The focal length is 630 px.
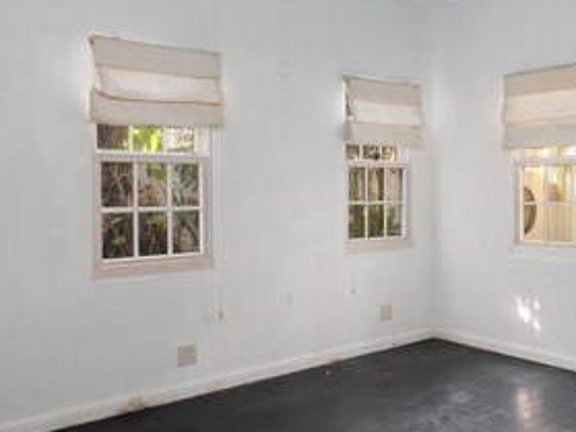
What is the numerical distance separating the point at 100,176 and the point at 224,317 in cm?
120

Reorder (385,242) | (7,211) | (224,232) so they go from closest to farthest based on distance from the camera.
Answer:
(7,211), (224,232), (385,242)

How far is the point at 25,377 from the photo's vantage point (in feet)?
11.4

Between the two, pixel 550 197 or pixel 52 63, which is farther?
pixel 550 197

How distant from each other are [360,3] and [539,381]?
3.03 metres

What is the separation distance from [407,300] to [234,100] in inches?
87.0

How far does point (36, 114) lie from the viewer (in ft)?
11.4

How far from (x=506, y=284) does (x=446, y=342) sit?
756 millimetres

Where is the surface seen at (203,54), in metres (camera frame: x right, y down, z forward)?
(-0.52, -1.02, 3.95)

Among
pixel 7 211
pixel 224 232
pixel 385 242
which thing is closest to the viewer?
pixel 7 211

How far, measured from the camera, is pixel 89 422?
3650 mm

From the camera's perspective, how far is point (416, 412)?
363 cm

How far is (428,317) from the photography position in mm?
5275

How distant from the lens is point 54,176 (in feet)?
11.6

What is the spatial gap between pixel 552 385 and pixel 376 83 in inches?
98.3

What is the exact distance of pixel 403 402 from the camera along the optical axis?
3808 mm

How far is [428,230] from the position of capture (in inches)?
206

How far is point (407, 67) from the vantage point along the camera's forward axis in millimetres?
5042

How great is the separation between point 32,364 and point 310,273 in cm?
189

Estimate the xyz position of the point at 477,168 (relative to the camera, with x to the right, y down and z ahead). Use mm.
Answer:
(1534, -385, 4888)

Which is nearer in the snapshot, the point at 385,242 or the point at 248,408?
the point at 248,408

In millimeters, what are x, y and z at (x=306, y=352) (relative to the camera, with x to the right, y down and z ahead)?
(149, 970, 4545)

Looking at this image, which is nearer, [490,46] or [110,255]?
[110,255]
